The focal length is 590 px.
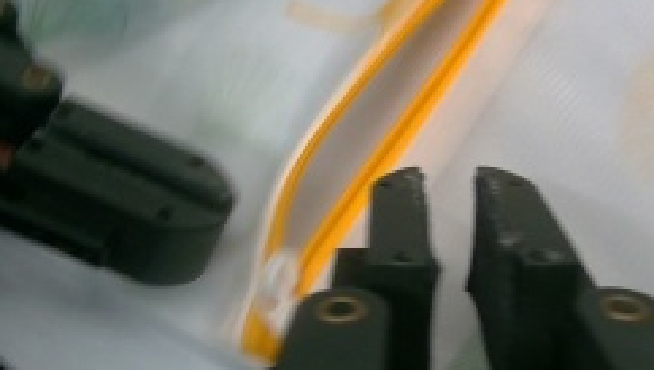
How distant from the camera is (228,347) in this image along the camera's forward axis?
0.131 metres

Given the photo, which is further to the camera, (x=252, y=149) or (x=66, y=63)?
(x=66, y=63)

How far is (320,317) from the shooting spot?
0.228ft

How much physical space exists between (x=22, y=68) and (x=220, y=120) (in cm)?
4.9

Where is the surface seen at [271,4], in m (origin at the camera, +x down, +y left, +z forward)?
(-0.055, 0.016, 0.185)

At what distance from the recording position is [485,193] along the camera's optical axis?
88mm

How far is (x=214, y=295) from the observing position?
14.3cm

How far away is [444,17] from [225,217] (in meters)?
0.080

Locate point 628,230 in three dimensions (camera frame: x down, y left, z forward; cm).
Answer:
(1.0, -6.3, 11.5)

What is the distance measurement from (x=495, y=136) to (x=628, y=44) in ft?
0.132

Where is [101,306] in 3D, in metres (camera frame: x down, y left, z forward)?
(0.030, 0.055, 0.155)

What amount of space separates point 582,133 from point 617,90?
0.047 ft

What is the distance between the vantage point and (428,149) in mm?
141

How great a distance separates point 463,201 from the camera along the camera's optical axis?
130 millimetres

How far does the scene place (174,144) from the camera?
135 mm

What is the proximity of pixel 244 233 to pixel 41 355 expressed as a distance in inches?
2.28

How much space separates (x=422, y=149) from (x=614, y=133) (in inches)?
1.76

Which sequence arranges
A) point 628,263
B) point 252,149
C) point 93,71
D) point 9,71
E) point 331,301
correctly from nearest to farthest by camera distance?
point 331,301, point 628,263, point 9,71, point 252,149, point 93,71

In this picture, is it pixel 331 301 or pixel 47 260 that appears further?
pixel 47 260

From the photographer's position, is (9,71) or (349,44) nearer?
(9,71)

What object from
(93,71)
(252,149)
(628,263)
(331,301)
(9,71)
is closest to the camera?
(331,301)

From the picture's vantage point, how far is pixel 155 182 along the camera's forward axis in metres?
0.129

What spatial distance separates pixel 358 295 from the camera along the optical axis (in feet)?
0.240
